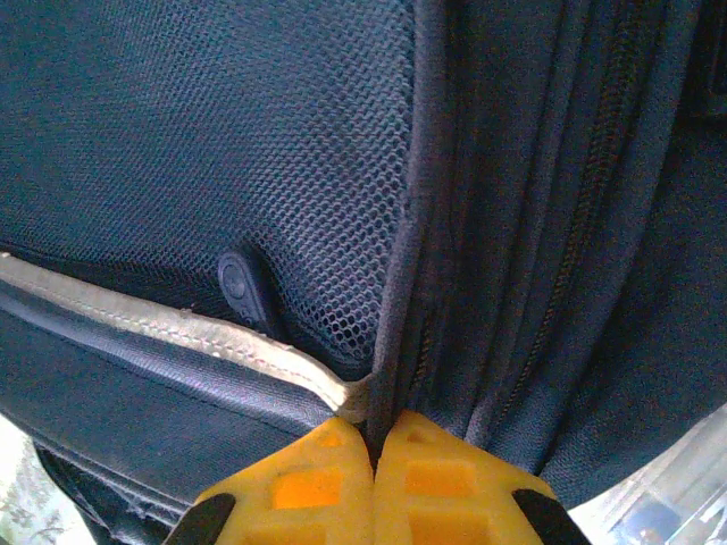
The spot at 207,173 is at a depth of 4.1 inches.
The spot at 267,420 is at a depth of 4.5 inches.
The spot at 662,434 is at a depth of 4.1 inches.
The spot at 624,214 is at a depth of 3.9 inches.
The spot at 376,245 is at a depth of 3.2 inches.
